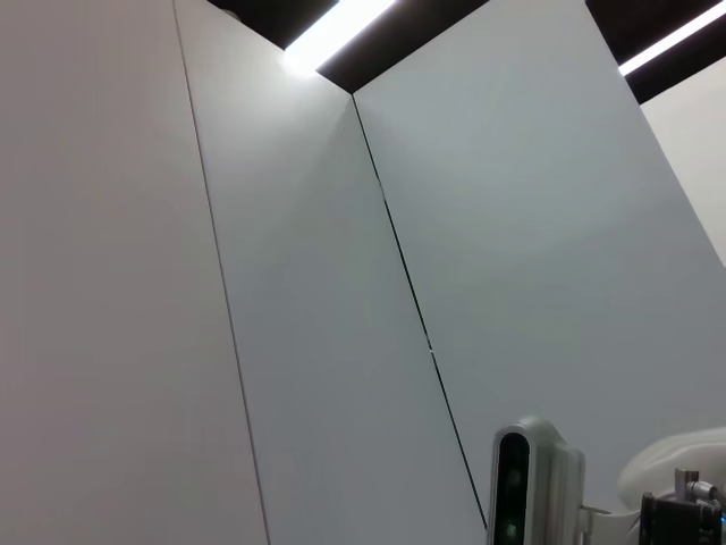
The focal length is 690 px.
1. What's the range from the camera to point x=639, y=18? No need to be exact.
Roughly 332 cm.
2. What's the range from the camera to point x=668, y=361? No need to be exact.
Roughly 77 cm.
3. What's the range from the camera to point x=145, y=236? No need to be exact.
Roughly 63 cm.
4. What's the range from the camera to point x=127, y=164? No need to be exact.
Roughly 66 cm.
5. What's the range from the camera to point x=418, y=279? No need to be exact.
Roughly 101 cm.
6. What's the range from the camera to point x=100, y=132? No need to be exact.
Roughly 65 cm.
